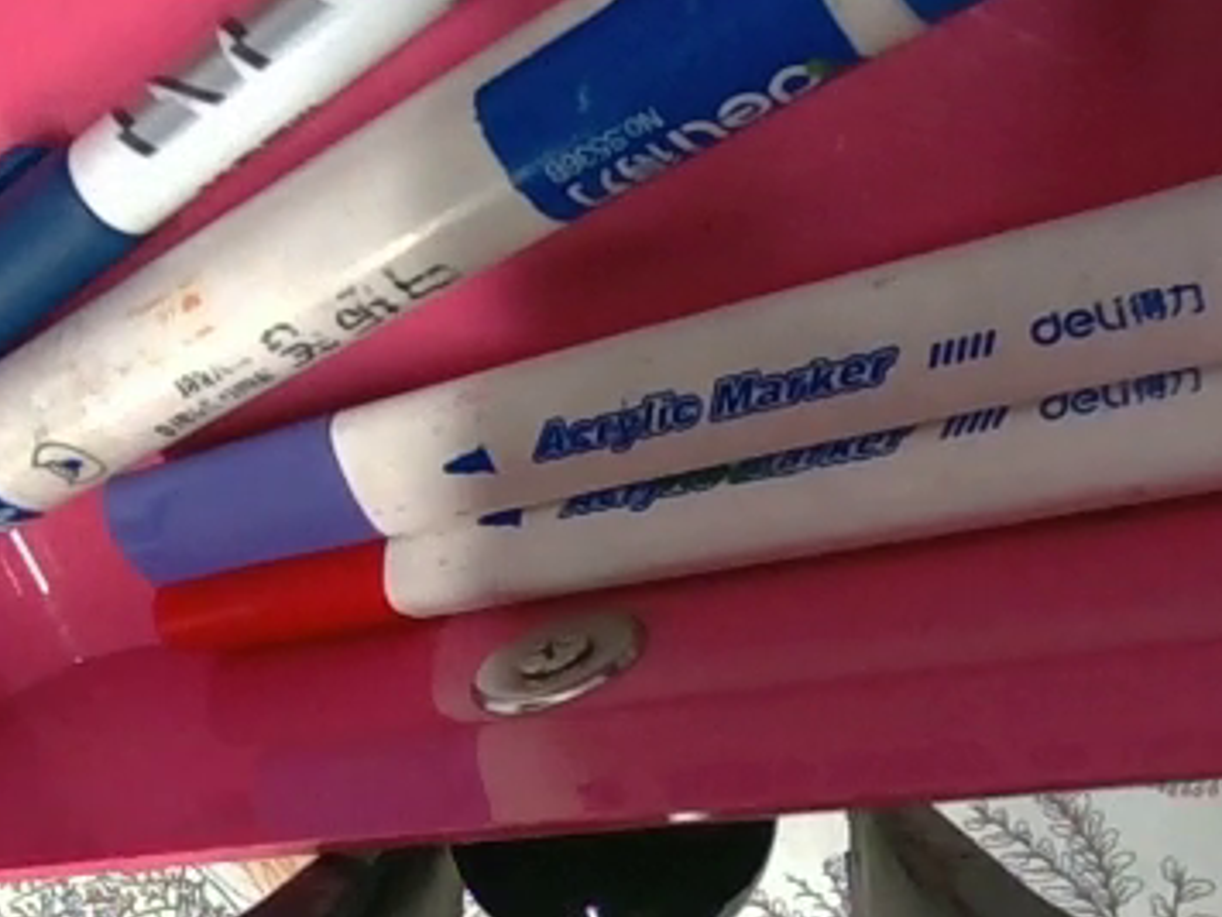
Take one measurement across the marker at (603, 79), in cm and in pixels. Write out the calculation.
Actual span ≈ 1.4 cm
Edge pixels: (563, 6), (654, 172)
Span in the image = √((654 - 563)² + (172 - 6)²) = 189 px
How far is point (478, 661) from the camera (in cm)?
13.3
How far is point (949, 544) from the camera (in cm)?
12.0
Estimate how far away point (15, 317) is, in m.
0.141
